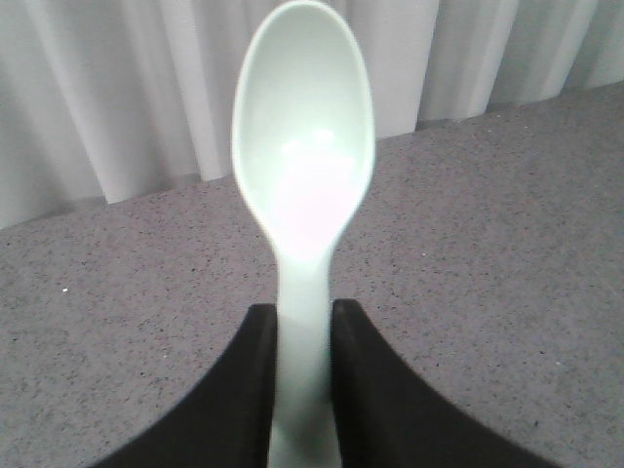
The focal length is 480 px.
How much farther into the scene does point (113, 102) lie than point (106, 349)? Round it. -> Just about 3 inches.
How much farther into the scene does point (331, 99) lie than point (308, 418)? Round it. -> Just about 2 inches.
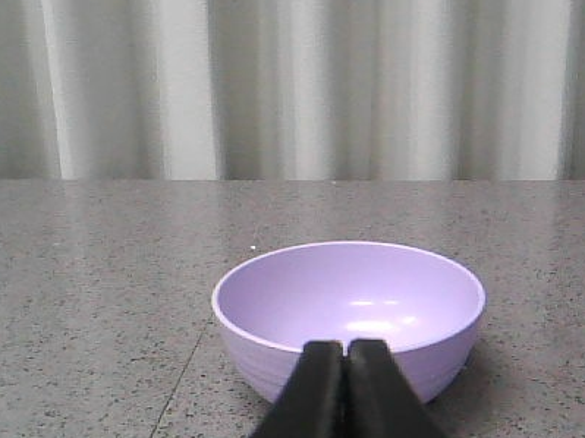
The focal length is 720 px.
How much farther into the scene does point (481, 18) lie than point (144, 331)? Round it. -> Just about 11 inches.
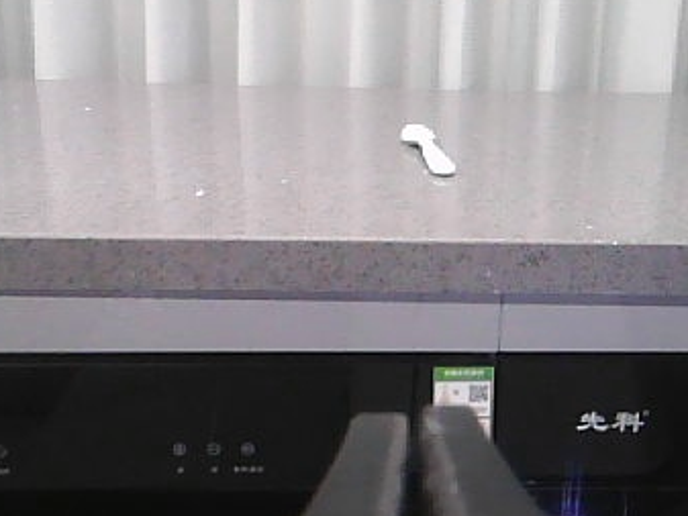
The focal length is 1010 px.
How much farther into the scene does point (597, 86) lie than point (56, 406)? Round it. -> Just about 24 inches.
